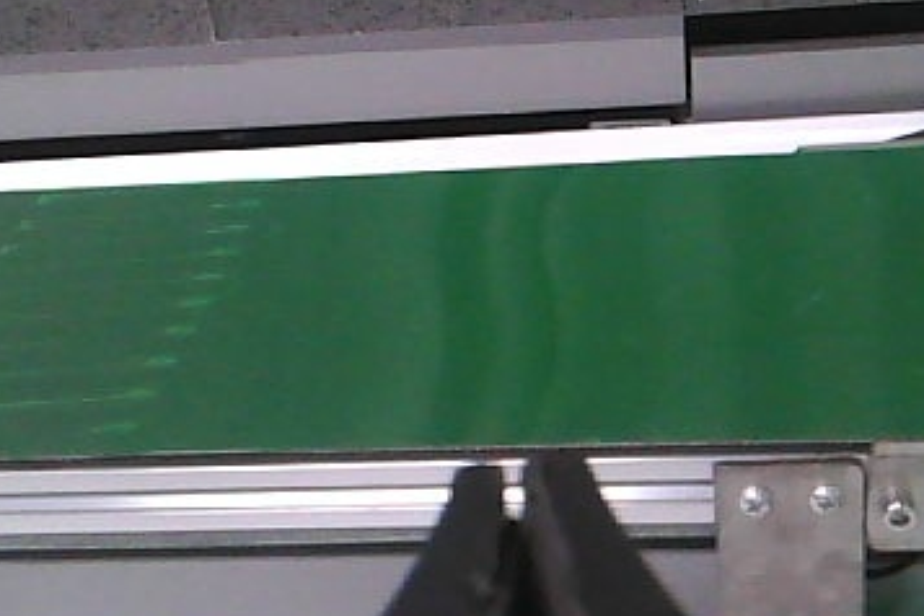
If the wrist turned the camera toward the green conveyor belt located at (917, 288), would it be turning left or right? right
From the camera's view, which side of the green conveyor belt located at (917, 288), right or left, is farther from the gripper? right
